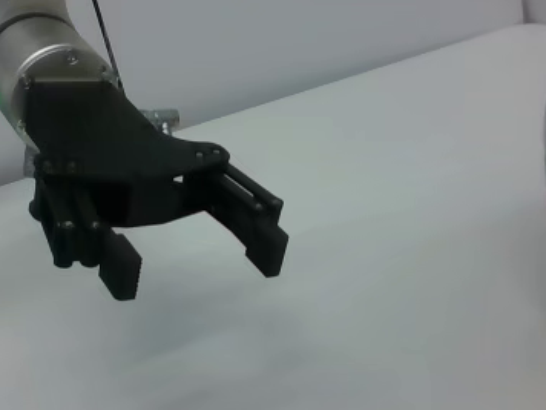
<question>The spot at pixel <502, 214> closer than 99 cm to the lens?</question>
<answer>Yes.</answer>
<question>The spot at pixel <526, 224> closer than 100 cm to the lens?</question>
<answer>Yes.</answer>
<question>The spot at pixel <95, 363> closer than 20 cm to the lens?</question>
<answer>No.</answer>
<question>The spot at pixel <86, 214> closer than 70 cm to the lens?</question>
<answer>Yes.</answer>
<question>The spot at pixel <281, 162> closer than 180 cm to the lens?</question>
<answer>Yes.</answer>
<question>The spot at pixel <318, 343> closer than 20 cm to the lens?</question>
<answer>No.</answer>
